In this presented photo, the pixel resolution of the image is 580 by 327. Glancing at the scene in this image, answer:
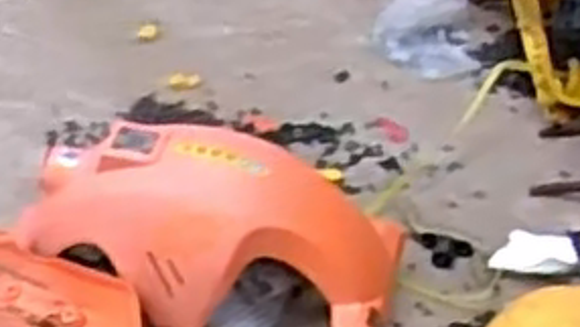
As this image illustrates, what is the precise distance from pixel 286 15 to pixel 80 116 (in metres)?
0.534

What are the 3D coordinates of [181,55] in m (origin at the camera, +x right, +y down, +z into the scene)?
(-0.187, -0.185, 2.216)

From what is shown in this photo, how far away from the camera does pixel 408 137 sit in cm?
202.9

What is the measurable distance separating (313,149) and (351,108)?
0.570ft

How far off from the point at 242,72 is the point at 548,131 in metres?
0.519

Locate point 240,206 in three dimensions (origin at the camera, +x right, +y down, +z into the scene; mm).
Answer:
(-56, 48, 1466)

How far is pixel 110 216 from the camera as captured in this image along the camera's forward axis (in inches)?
59.68

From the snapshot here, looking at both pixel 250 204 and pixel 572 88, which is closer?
pixel 250 204

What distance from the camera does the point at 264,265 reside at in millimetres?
1522

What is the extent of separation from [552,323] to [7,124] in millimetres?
1005

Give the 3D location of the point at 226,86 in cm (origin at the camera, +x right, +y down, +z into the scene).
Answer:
(-10.6, -12.8, 214.1)

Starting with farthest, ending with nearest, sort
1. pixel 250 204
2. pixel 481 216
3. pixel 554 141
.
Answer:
pixel 554 141, pixel 481 216, pixel 250 204

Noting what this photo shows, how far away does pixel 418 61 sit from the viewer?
2250mm

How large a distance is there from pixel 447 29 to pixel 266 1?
341mm

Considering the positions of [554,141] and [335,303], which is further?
[554,141]

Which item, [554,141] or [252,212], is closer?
[252,212]

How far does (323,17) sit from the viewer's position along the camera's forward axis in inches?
93.80

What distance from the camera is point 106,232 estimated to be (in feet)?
4.993

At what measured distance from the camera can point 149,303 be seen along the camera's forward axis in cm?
151.2

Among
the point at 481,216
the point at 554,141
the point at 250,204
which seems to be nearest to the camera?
the point at 250,204

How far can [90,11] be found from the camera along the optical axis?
2.322 m

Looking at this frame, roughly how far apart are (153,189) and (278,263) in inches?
6.71

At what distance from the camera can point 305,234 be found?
4.895ft
